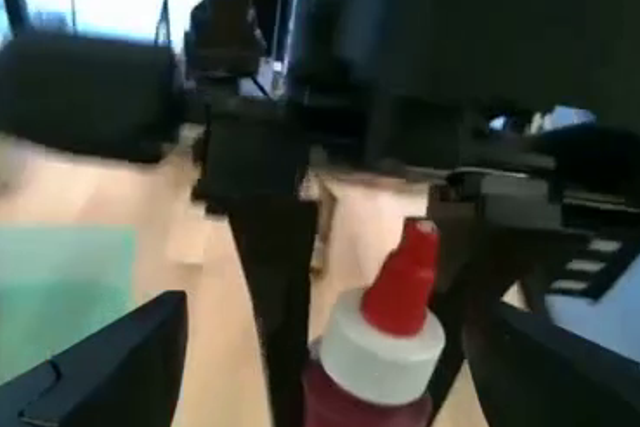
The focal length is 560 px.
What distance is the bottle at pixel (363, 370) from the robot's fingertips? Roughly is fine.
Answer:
2 centimetres.
